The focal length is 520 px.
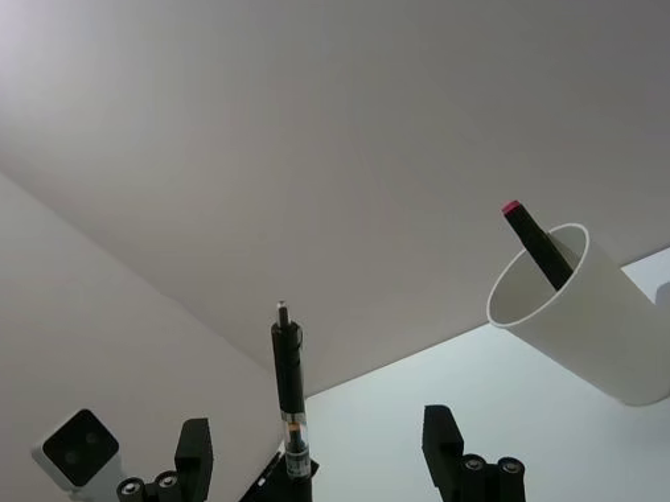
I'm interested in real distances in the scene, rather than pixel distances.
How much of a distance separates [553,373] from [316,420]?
20.13 inches

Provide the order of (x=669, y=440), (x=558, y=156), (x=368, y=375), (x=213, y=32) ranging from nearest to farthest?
(x=669, y=440) → (x=558, y=156) → (x=213, y=32) → (x=368, y=375)

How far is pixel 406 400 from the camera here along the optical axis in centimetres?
65.6

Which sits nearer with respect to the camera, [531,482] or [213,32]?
[531,482]

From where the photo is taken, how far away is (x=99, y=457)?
337 mm

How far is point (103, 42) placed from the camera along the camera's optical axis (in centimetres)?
55.9

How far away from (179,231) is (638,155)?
58.9 cm

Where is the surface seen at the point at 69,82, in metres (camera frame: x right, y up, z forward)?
(-0.328, 0.208, 0.630)

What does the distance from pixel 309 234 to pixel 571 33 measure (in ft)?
1.220

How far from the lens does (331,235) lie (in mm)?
643

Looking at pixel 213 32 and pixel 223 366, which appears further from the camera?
pixel 223 366

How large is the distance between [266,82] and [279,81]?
1.6 cm

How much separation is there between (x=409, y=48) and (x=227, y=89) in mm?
205

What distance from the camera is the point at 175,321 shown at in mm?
889

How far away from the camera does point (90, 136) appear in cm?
68.7

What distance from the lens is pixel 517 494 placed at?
5.50 inches

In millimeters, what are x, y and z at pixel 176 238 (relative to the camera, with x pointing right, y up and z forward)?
(-243, 19, 786)

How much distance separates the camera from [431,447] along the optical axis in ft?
0.522

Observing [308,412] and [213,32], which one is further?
[308,412]

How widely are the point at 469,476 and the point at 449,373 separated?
0.486 m

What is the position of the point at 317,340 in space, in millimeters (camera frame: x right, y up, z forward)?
(-28, -143, 829)

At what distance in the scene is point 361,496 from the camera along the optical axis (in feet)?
2.036

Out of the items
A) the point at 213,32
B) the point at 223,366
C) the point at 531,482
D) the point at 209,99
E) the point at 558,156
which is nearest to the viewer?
the point at 531,482
